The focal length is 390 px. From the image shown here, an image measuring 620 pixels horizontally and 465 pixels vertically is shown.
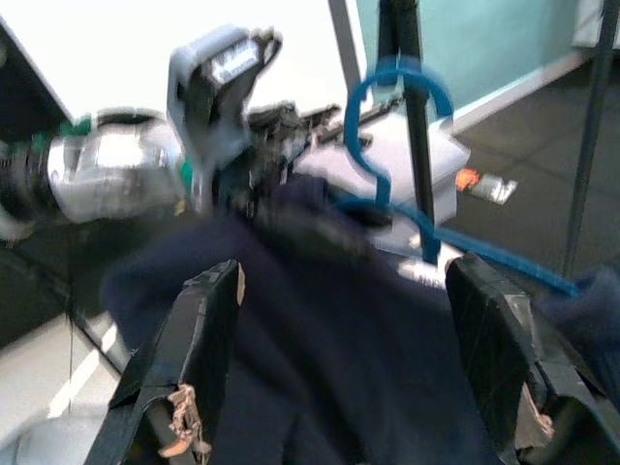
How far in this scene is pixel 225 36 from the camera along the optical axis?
208mm

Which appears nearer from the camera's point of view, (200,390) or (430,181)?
(200,390)

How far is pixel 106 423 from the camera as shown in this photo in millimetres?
62

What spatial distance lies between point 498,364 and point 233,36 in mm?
203

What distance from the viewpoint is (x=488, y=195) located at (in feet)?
3.529

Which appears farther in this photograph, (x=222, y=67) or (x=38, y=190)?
(x=38, y=190)

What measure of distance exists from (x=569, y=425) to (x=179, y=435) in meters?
0.064

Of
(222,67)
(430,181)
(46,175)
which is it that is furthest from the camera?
(430,181)

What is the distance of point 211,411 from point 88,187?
0.881 feet

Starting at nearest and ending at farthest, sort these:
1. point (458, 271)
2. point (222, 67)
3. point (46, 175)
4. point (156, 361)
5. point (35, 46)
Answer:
point (156, 361)
point (458, 271)
point (222, 67)
point (46, 175)
point (35, 46)

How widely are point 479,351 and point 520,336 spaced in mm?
14

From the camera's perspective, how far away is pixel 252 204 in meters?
0.249

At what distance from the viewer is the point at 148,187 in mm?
297

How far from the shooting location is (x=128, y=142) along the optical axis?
301 mm

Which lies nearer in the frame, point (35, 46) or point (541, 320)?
point (541, 320)

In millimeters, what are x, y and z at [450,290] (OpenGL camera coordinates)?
(36, -16, -100)

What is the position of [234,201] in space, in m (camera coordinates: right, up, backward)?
(-0.050, 0.019, -0.258)

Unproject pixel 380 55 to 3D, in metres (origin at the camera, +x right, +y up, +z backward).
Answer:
(0.059, 0.147, -0.327)

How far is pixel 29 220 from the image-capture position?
0.300 m

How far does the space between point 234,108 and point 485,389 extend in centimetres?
20.3

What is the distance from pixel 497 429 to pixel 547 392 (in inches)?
0.78

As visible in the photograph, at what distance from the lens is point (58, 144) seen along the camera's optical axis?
0.299 m

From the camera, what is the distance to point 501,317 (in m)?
0.075
